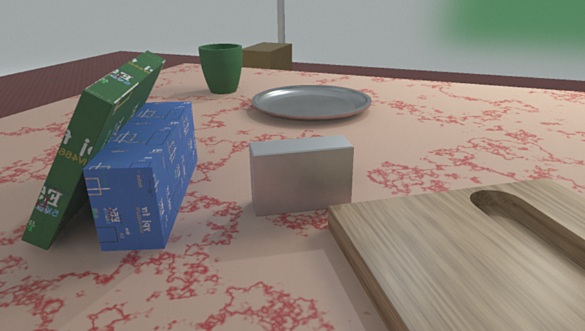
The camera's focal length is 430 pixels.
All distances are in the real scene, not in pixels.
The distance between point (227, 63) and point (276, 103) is 3.6 inches.
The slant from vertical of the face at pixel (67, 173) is 0 degrees.
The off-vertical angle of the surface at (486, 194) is 0 degrees.
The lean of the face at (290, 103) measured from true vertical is 90 degrees.
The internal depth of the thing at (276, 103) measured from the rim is 0.4 inches.
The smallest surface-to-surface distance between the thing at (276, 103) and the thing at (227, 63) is 2.1 inches.
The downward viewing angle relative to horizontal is 24 degrees.
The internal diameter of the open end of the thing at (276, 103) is 5.3 inches.
